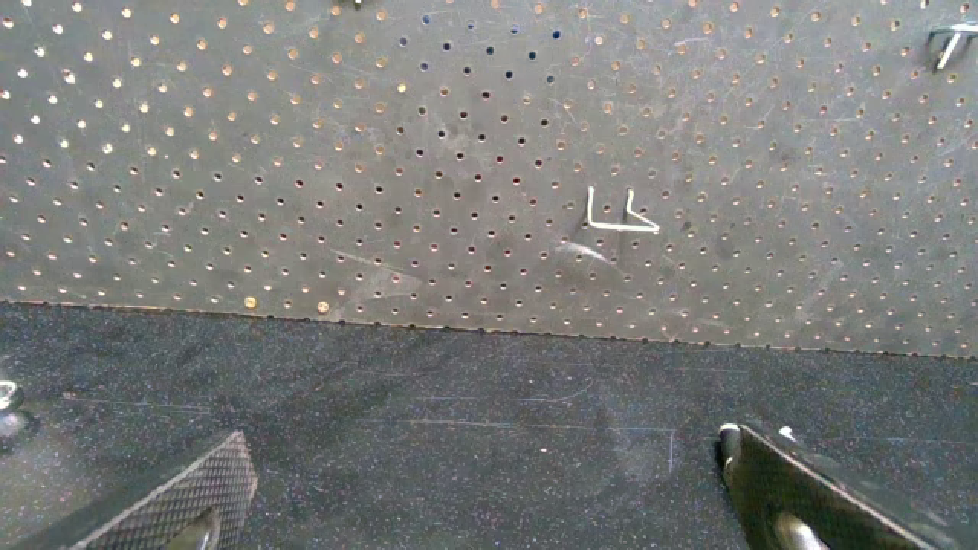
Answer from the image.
If you covered the half of the photo that does show the part of the pegboard seen at (310, 159), which half would stay visible, right or left? right
To get farther from the thin metal hook seen at (650, 228), which way should the gripper slide sideways in the camera's view, right or left? left
To tow the thin metal hook seen at (650, 228) closer to the centre of the photo, which side of it should the rope be tied to, left or right? left
